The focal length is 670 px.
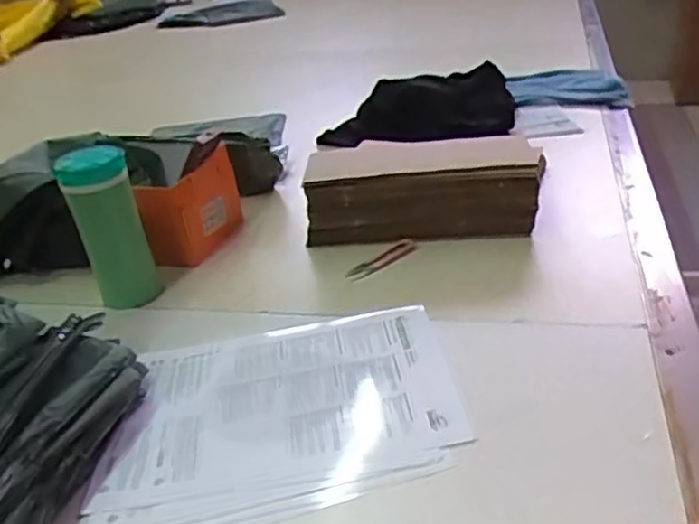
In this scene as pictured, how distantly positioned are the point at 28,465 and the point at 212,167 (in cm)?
42.8

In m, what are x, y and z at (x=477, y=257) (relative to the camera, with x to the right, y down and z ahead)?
(0.166, -0.006, 0.859)

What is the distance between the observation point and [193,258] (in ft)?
3.021

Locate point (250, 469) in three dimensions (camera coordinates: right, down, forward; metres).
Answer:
(-0.084, 0.177, 0.576)

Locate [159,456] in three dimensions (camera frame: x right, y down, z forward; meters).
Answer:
(-0.166, 0.171, 0.595)

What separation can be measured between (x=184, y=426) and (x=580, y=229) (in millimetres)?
571

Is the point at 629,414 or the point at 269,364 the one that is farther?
the point at 269,364

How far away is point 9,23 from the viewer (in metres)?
2.051

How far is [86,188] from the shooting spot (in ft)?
2.422

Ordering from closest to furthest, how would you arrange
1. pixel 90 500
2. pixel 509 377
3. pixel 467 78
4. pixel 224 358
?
pixel 90 500 → pixel 509 377 → pixel 224 358 → pixel 467 78

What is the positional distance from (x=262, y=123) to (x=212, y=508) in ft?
3.226

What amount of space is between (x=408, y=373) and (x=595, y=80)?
110.8 centimetres

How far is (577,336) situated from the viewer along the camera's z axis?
686mm

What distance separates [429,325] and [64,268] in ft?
1.662

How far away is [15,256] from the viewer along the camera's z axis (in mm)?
891

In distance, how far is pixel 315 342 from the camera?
71.1 cm

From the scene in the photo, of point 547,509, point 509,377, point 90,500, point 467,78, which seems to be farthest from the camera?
point 467,78

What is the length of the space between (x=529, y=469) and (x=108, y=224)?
534mm

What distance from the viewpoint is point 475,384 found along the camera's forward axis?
0.635 meters

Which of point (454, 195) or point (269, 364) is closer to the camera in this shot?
point (269, 364)

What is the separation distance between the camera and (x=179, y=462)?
0.588m

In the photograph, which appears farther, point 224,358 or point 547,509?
point 224,358

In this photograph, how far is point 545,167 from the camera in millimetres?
1053
